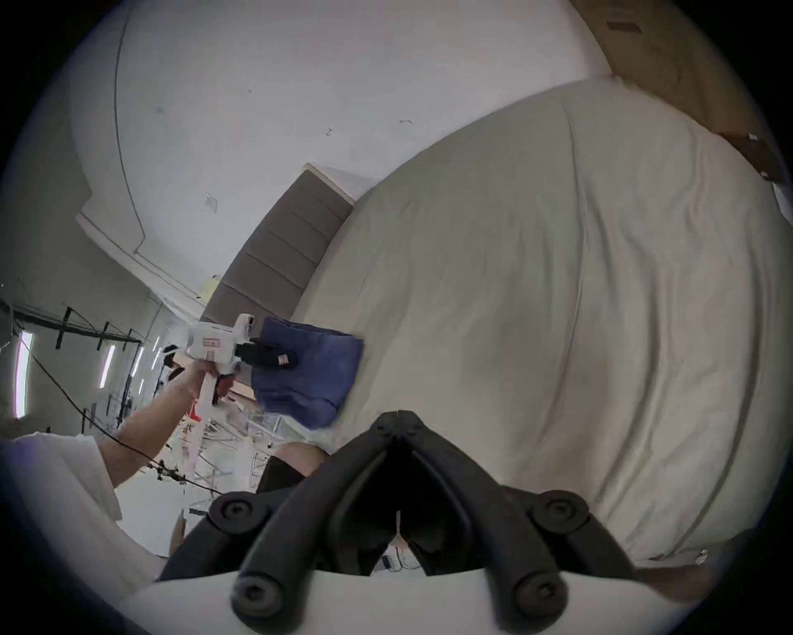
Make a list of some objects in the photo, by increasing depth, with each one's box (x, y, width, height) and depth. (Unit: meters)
- blue folded cloth: [252, 317, 111, 113]; 0.428 m
- gray upholstered headboard: [202, 170, 150, 156]; 0.930 m

